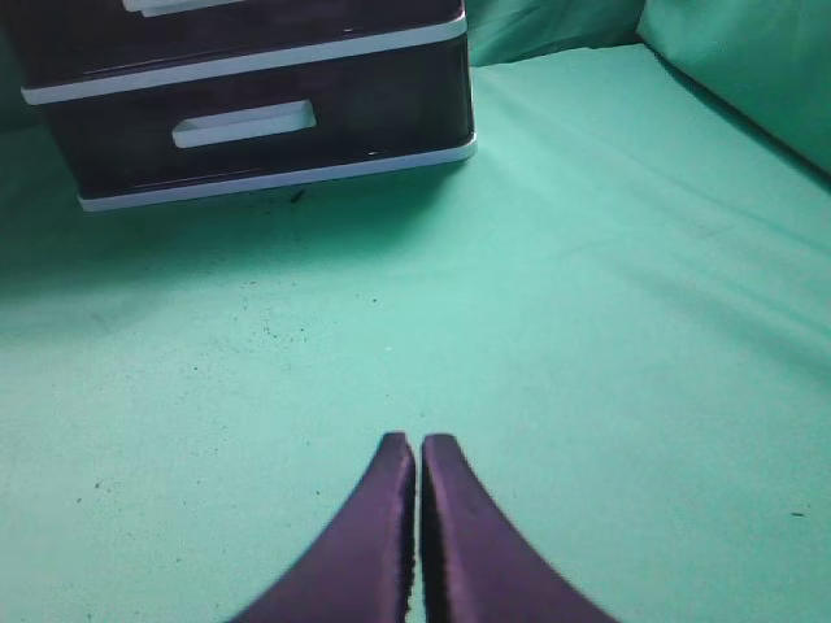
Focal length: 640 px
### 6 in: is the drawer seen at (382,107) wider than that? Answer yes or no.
no

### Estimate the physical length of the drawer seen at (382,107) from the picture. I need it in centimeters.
Somewhere around 31.5 cm.

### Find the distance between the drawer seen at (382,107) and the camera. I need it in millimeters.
Somewhere near 462 mm.

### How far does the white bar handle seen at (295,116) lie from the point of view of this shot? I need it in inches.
Estimated at 17.2 in.

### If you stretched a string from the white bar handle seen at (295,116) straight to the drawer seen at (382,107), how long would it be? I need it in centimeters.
Straight line: 6.5 cm.

